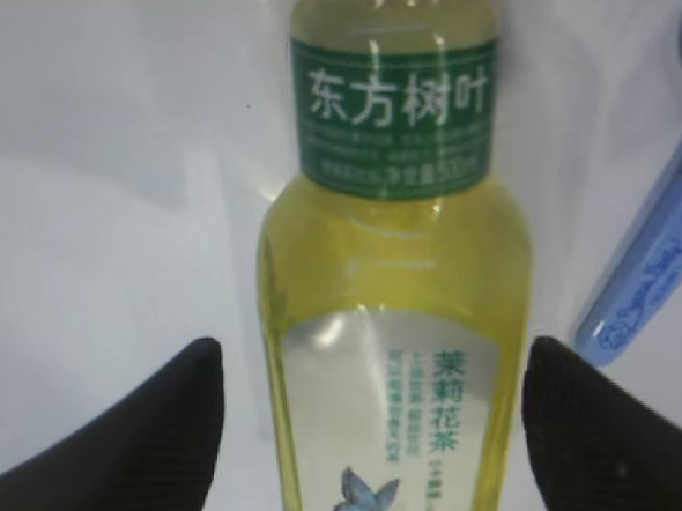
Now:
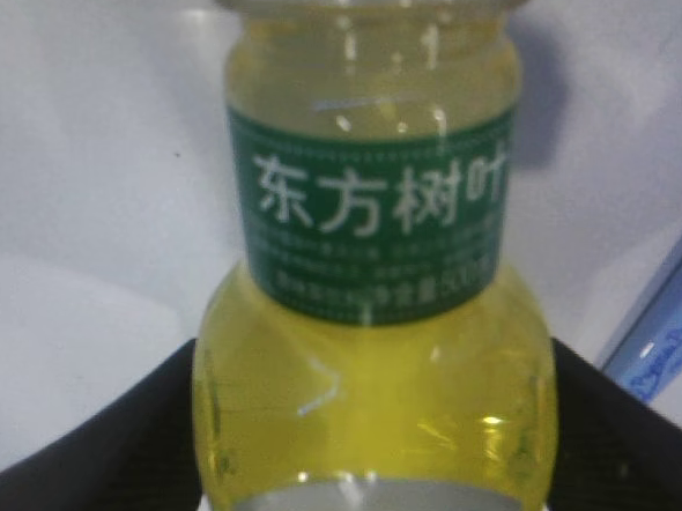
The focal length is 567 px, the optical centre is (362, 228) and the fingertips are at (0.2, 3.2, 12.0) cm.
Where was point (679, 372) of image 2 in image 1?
[658, 306]
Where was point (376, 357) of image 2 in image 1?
[389, 224]
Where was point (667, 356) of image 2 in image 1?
[646, 290]
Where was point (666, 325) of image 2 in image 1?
[644, 261]
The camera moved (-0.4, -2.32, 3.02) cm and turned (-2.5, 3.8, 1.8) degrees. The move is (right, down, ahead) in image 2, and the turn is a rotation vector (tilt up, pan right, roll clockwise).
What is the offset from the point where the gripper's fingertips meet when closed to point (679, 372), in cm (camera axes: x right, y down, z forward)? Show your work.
Same point in image 1: (658, 306)
Lens distortion: small
With the camera's turn undone = (658, 306) rotated by (2.5, -3.8, -1.8) degrees = (612, 270)
Disparity in y = 270 − 372 = -102 px
Pixels from centre = 270 − 228 = 42 px
Depth = (focal length × move down − pixels from centre × move ahead) ÷ disparity = (567 × (-2.32) − 42 × 3.02) ÷ (-102) = (-1315.44 − 126.84) ÷ (-102) = -1442.28 ÷ (-102) = 14.1 cm
Right of the camera = (x − centre x) × depth ÷ focal length = (679 − 362) × 14.1 ÷ 567 = 7.9 cm
Down from the camera = (y − centre y) × depth ÷ focal length = (372 − 228) × 14.1 ÷ 567 = 3.6 cm
From the fingertips = (right, down, depth) − fingertips = (7.9, 3.6, 14.1) − (0.2, 3.2, 12.0) = (7.7, 0.4, 2.1) cm
Between the fingers? no
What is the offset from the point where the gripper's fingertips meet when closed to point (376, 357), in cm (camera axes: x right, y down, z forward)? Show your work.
Same point in image 1: (389, 224)
Lens distortion: small
With the camera's turn undone = (389, 224) rotated by (2.5, -3.8, -1.8) degrees = (351, 199)
Disparity in y = 199 − 357 = -158 px
Pixels from centre = 199 − 228 = -29 px
Depth = (focal length × move down − pixels from centre × move ahead) ÷ disparity = (567 × (-2.32) − (-29) × 3.02) ÷ (-158) = (-1315.44 − (-87.58)) ÷ (-158) = -1227.86 ÷ (-158) = 7.8 cm
Right of the camera = (x − centre x) × depth ÷ focal length = (376 − 362) × 7.8 ÷ 567 = 0.2 cm
Down from the camera = (y − centre y) × depth ÷ focal length = (357 − 228) × 7.8 ÷ 567 = 1.8 cm
From the fingertips = (right, down, depth) − fingertips = (0.2, 1.8, 7.8) − (0.2, 3.2, 12.0) = (0.0, -1.4, -4.2) cm
Between the fingers? no
